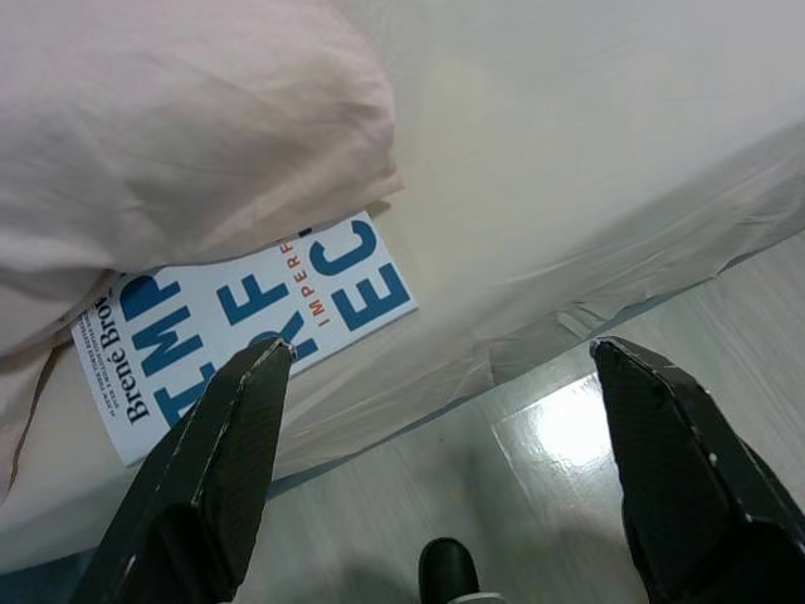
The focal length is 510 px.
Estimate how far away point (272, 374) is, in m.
0.10
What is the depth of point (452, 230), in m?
0.35
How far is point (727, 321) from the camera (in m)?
0.77
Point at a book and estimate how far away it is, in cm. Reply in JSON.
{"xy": [245, 332], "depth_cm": 33.1}
